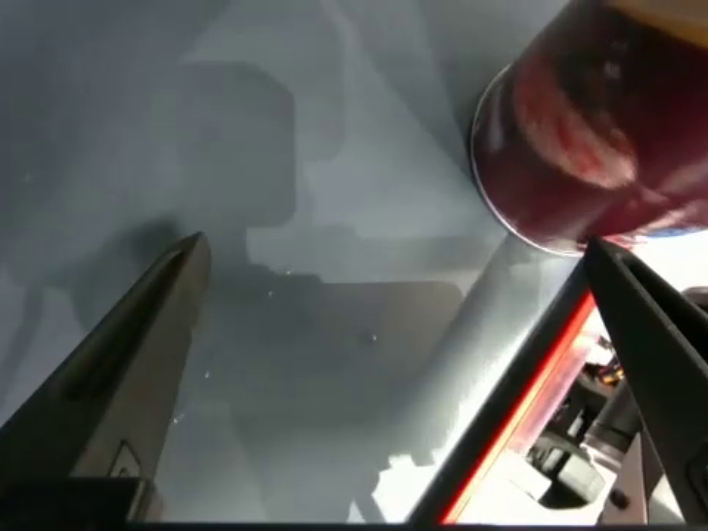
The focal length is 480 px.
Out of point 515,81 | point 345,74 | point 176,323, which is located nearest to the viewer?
point 176,323

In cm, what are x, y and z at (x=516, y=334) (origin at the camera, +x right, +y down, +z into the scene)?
(5.5, 2.3, 16.2)

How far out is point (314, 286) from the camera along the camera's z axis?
159 mm

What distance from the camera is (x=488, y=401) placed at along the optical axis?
0.159 meters

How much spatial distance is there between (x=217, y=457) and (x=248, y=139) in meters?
0.104

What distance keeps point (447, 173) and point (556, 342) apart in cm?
6.8

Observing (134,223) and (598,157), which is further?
(134,223)

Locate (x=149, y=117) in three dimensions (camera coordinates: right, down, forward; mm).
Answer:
(-68, -49, 161)

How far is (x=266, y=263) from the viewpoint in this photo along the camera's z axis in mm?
159

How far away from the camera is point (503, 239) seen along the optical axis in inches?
6.47

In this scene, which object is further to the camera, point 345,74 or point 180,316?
point 345,74

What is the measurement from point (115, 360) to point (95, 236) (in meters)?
0.084

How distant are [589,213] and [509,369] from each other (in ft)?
0.199

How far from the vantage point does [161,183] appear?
0.524 ft

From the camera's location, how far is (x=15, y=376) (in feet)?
0.497

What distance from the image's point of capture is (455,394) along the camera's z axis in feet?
0.520

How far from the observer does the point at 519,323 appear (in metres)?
0.162

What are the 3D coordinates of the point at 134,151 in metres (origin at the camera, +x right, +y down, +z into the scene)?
(-0.072, -0.038, 0.160)

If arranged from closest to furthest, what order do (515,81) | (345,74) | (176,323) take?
(176,323)
(515,81)
(345,74)

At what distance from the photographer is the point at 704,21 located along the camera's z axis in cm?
7.5

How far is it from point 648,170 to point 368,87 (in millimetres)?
97

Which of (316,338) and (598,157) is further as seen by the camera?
(316,338)
